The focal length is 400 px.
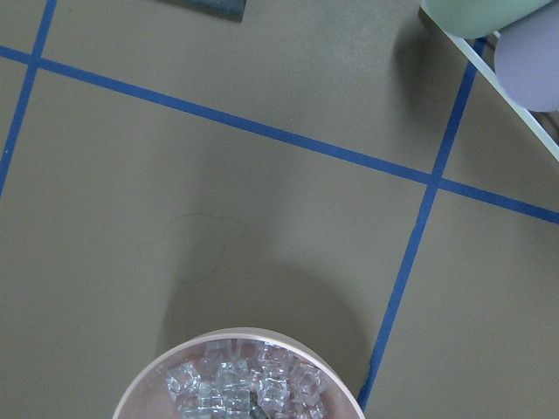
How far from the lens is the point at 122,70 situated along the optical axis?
38.5cm

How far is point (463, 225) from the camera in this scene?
36.9 cm

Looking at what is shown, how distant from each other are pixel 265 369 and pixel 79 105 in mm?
302

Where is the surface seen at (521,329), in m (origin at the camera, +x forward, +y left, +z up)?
(0.369, -0.220, -0.111)

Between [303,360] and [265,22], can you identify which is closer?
[303,360]

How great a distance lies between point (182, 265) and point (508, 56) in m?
0.32

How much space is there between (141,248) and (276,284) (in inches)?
5.31

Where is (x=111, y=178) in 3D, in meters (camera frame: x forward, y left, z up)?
(0.389, 0.163, 0.029)

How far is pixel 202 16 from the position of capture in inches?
14.89

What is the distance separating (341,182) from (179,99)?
6.73 inches

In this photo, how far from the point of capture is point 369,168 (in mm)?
373

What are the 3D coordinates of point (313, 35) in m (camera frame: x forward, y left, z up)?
(0.372, -0.030, 0.159)

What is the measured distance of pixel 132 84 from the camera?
0.39 m

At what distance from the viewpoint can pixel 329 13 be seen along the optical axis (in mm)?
371

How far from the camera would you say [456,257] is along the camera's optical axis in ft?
1.21

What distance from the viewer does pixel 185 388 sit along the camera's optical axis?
1.144ft

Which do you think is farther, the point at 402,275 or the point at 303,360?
the point at 402,275

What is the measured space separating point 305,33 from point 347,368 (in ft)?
1.03

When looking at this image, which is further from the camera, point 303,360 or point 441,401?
point 441,401

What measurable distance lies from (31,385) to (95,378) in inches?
2.67

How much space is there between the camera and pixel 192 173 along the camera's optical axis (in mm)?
384
